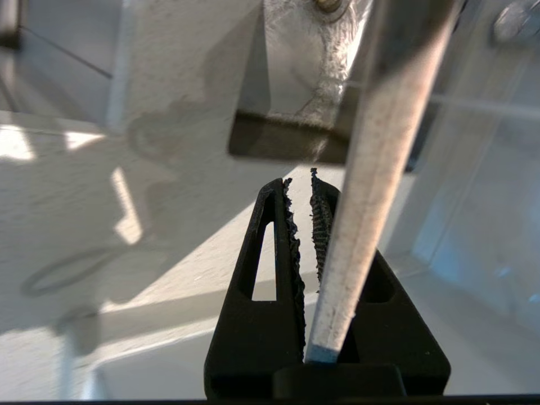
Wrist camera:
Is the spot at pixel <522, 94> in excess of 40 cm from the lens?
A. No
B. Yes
B. Yes

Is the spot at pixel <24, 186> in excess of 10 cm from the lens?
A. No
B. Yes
B. Yes

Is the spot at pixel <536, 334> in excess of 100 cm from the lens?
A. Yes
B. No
B. No

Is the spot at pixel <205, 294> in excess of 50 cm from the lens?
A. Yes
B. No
B. No

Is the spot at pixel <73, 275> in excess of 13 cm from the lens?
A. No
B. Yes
B. Yes

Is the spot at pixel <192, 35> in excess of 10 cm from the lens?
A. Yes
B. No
A. Yes

